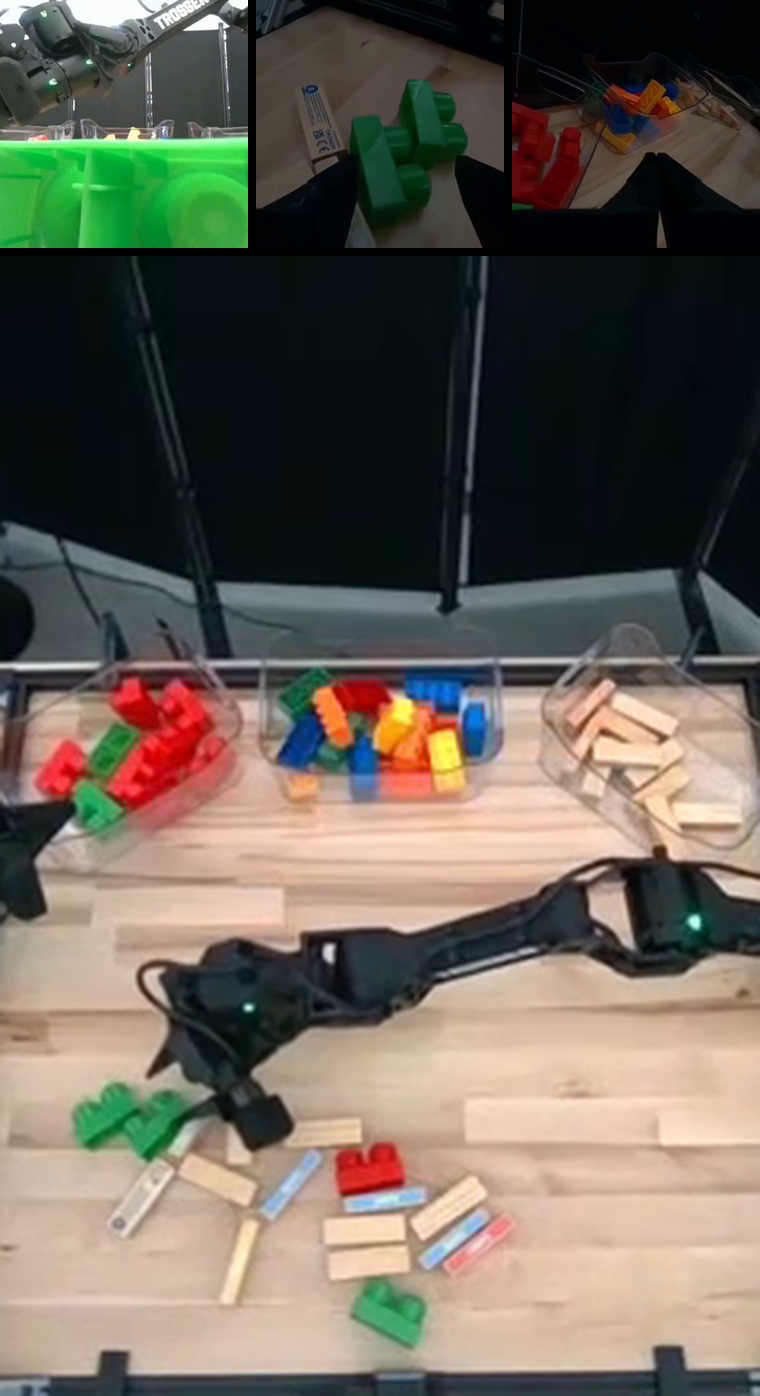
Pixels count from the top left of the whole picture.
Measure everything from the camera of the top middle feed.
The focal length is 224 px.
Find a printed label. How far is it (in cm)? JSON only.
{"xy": [316, 131], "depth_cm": 16.4}
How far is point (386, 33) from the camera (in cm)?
28.4
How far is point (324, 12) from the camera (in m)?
0.314
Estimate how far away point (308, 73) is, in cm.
22.3
